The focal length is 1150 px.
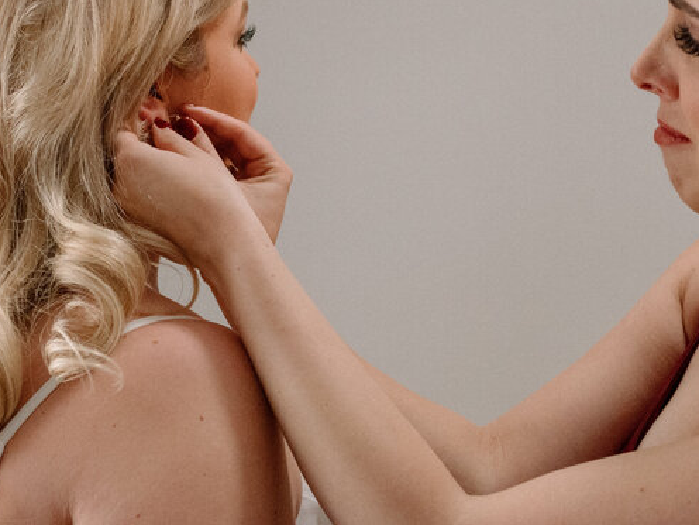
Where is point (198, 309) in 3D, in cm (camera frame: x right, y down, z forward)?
(-34, 11, 257)

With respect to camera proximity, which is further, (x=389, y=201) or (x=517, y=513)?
(x=389, y=201)

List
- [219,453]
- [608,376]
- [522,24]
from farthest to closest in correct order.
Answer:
[522,24] > [608,376] > [219,453]

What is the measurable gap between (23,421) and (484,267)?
67.2 inches

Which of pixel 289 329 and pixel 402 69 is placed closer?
pixel 289 329

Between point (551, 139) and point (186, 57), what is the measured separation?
1520mm

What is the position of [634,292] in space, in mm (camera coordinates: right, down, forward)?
(630, 67, 2503)

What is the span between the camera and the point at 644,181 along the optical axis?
2.49 m

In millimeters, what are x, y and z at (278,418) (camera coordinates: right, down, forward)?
(-58, 129, 942)

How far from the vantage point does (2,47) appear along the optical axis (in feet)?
3.37

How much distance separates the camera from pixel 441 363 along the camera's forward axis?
8.40 ft

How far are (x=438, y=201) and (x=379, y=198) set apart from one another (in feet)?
0.43

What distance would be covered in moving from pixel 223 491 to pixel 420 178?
1.71m

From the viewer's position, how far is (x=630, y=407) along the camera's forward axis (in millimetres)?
1361

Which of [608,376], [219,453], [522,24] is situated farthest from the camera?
[522,24]

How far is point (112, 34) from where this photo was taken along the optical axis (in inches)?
40.1

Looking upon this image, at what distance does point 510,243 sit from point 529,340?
220 millimetres

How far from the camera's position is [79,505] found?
0.85 metres

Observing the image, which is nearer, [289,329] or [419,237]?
[289,329]

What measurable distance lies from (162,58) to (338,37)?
1515 millimetres

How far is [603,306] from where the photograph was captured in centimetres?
251

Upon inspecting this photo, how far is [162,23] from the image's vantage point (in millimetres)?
1058

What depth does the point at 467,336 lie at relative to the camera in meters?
2.54
